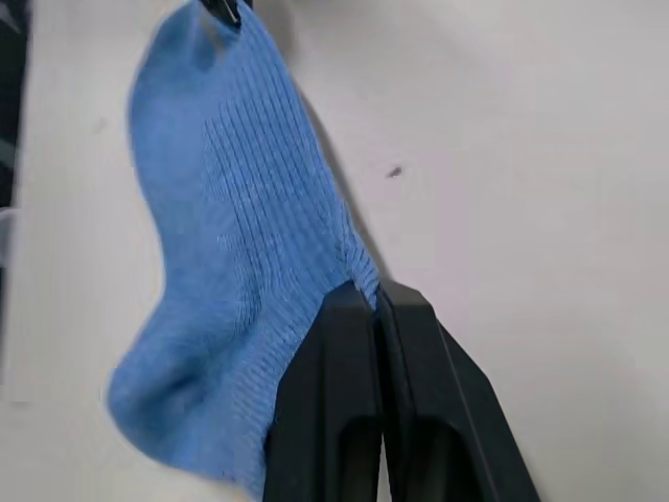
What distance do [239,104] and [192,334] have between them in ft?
0.25

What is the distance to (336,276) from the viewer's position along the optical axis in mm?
106

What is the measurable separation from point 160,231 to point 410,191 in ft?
0.30

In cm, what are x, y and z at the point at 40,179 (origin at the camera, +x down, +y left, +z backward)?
(-3.3, 14.1, -19.6)

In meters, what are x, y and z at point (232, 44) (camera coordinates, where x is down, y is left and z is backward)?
(-0.078, 0.038, -0.157)

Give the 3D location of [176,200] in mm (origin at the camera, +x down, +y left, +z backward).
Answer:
(-17, 56, -147)

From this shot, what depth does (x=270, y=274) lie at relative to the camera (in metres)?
0.12

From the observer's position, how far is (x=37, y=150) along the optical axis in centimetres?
20.7

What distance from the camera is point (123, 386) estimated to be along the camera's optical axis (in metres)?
0.12

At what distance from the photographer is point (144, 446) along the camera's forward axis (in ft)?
0.39

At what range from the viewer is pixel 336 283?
106mm

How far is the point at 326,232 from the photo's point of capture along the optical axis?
11.3 centimetres

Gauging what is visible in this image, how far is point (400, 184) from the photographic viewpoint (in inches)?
5.78

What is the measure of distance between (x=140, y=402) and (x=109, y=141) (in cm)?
13.6

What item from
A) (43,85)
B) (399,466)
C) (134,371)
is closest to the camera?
(399,466)

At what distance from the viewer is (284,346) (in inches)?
4.14

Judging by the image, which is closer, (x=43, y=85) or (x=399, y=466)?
(x=399, y=466)

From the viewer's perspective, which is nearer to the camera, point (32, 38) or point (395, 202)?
point (395, 202)

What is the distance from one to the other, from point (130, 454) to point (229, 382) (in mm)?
42

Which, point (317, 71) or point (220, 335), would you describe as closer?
point (220, 335)

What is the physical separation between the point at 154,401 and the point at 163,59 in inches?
5.81

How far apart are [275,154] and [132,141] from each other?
0.09 metres

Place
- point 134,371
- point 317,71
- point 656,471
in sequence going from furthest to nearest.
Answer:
point 317,71, point 134,371, point 656,471
